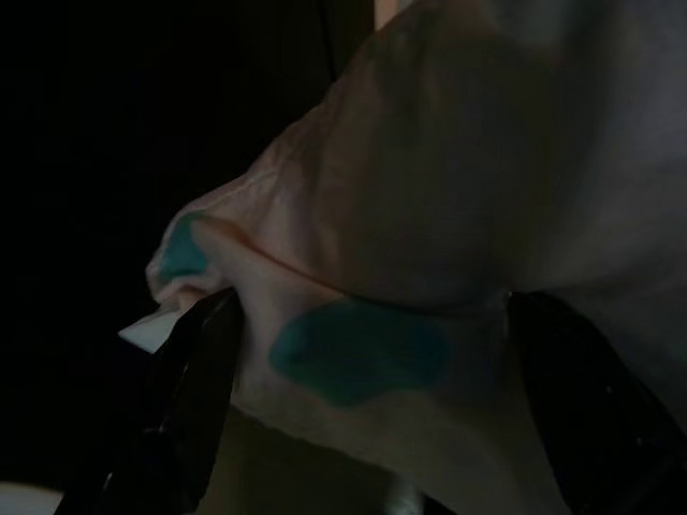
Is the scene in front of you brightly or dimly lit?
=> The scene is very dimly lit.
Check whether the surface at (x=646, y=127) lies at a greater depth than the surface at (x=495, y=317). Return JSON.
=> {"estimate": false}
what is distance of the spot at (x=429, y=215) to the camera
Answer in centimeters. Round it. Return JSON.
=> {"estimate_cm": 10}
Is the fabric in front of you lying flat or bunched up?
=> Bunched up
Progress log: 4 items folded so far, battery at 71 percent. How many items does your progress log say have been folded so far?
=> The log says 4 items have been folded so far.
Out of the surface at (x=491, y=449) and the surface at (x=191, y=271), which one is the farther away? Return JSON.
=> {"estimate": "surface at (x=191, y=271)"}
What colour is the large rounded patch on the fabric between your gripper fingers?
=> The patch is teal.
